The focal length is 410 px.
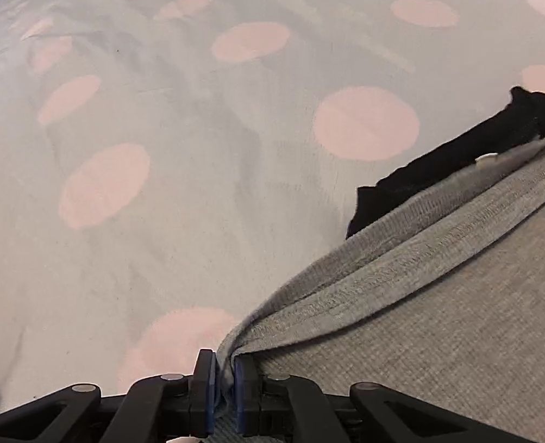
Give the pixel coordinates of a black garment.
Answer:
(443, 167)

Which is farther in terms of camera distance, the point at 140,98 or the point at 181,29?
the point at 181,29

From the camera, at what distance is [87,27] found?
443mm

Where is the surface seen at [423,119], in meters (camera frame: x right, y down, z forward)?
(0.099, -0.067, 0.245)

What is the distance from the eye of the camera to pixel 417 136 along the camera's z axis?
0.236 m

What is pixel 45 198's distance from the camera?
0.258 m

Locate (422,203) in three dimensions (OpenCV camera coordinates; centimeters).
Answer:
(6.5, -0.9, 16.7)

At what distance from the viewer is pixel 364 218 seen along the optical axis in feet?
0.609

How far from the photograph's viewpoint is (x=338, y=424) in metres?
0.076

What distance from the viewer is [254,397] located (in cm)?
10.0

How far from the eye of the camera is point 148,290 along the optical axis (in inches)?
7.83

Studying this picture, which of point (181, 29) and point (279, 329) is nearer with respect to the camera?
point (279, 329)

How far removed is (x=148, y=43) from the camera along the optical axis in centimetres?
37.1

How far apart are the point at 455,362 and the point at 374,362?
3.3 centimetres

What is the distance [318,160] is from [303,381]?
15.5 centimetres

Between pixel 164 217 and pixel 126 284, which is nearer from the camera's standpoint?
pixel 126 284

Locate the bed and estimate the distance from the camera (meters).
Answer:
(171, 118), 0.282 meters

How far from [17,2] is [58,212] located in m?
0.827

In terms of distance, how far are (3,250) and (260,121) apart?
19.8 centimetres
